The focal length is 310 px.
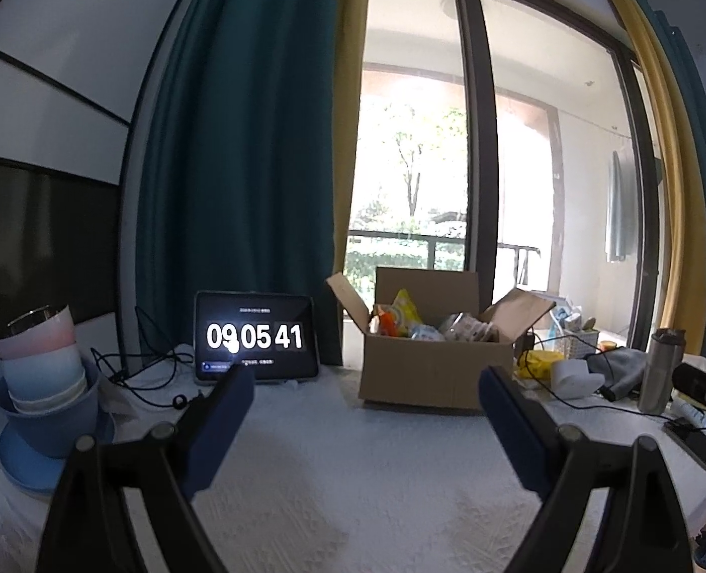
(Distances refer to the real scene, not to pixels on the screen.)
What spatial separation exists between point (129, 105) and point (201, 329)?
0.505 m

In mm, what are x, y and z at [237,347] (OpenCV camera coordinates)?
(-219, 115, 550)

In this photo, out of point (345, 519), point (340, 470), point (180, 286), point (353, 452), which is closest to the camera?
point (345, 519)

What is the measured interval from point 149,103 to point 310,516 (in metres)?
0.777

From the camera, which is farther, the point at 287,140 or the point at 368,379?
the point at 287,140

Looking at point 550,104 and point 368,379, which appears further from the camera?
point 550,104

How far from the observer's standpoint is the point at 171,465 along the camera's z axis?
6.2 cm

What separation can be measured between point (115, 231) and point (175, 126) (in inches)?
9.90

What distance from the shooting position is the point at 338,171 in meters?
0.606

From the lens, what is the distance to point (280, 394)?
20.82 inches

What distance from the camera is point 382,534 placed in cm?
23.3

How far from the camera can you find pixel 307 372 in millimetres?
589

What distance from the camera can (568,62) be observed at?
1.645 metres

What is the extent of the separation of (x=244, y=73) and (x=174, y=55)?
0.607 ft

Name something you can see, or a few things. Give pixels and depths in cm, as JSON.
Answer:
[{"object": "tablet", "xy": [256, 337], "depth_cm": 57.5}, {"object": "open cardboard box", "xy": [434, 371], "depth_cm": 49.6}, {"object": "table", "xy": [316, 489], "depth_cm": 30.0}]

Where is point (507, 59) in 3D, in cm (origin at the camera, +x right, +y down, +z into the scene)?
(125.6, -188.0, 178.8)

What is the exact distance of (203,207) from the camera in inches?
22.70

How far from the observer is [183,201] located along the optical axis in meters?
0.575
